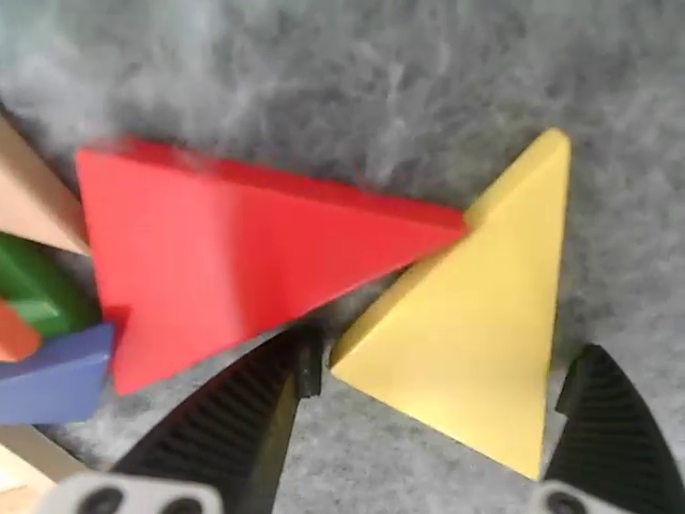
Q1. Which is further into the scene, the spot at 93,178 or the spot at 670,365?
A1. spot at 670,365

Q2. Which is further into the scene, the spot at 365,77 or the spot at 488,361?
A2. spot at 488,361

Q3. Give me the range from the camera to the red triangle @ 236,257. In inches, please. Just the number.
A3. 3.7

Q4. I want to know how far the yellow triangle @ 471,320 is from the camera. In inches, please. Just the number.
A4. 4.0

Q5. Can you tell how far the spot at 549,170 is from the camera (inches)? Just the number.
A5. 3.2

Q6. What is the depth value of the spot at 625,262 (inches)? Just the number.
A6. 4.0

Q7. What's the depth to the spot at 152,357 (inches)? Just the number.
A7. 4.3

